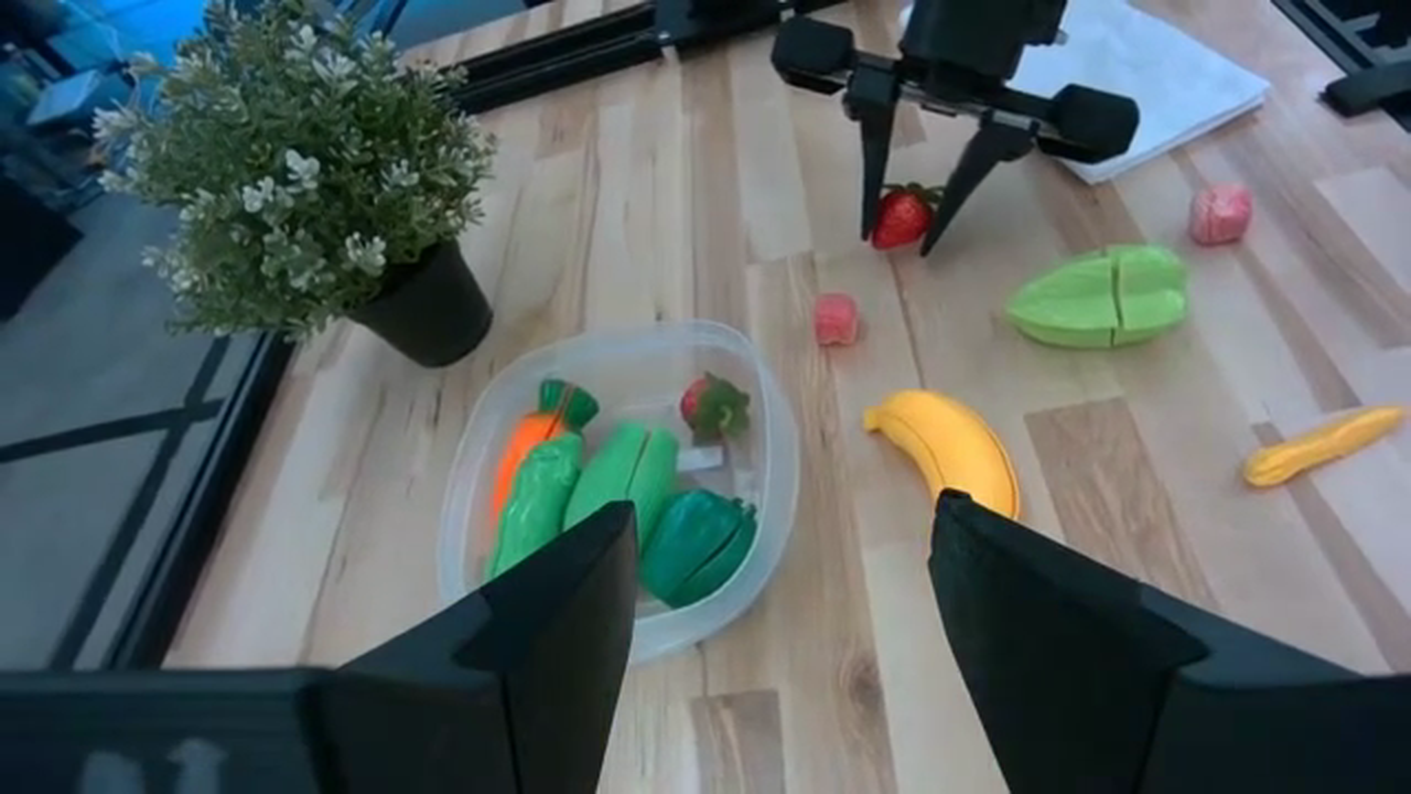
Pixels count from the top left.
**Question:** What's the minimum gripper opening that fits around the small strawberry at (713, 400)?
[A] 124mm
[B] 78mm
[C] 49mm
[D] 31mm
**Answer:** D

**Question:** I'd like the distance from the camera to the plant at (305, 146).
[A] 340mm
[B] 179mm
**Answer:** A

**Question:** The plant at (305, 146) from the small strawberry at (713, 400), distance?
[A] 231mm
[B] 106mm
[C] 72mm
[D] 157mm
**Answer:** A

